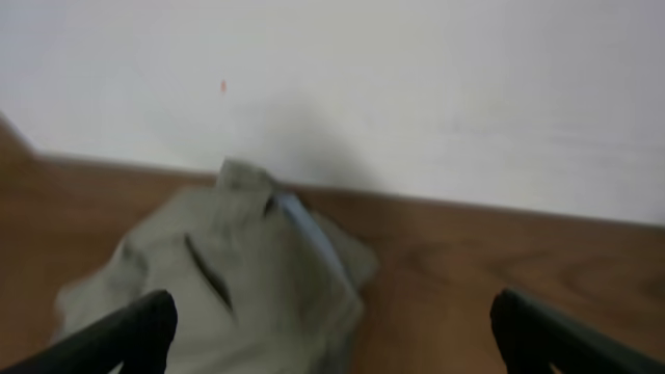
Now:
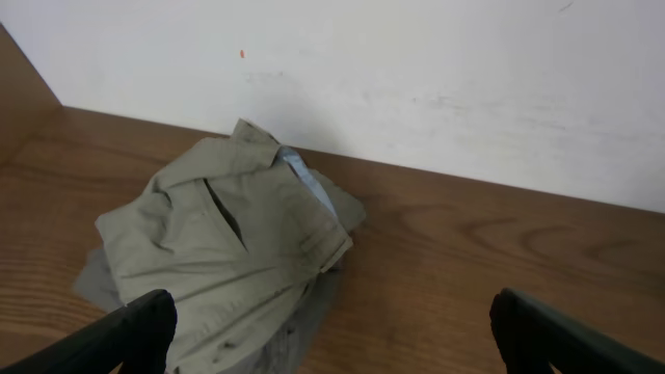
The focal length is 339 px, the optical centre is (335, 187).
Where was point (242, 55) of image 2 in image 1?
[223, 88]
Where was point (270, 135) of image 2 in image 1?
[263, 173]
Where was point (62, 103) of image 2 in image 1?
[35, 150]
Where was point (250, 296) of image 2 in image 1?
out of view
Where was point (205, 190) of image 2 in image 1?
[185, 251]
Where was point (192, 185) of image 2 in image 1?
[170, 246]
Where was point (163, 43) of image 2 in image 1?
[135, 80]
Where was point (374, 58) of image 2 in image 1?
[375, 82]
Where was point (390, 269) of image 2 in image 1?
[411, 326]
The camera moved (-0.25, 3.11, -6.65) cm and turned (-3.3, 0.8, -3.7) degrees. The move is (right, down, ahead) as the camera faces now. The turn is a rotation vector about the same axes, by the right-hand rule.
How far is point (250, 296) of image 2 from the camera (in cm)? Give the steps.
In image 1: out of view, so can't triangulate
Estimated depth ≈ 35.3 cm
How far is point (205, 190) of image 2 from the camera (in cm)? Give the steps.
In image 1: (185, 251)
Lens distortion: small
Without the rotation = (185, 251) rotated by (3.3, -0.8, 3.7) degrees = (177, 221)
Parallax in y = 221 - 190 = 31 px
Pixels from centre = 221 - 187 = 34 px
Depth = (focal length × move down - pixels from centre × move ahead) / parallax = (339 × 3.11 - 34 × (-6.65)) / 31 = (1054.29 - (-226.1)) / 31 = 1280.39 / 31 = 41.3 cm
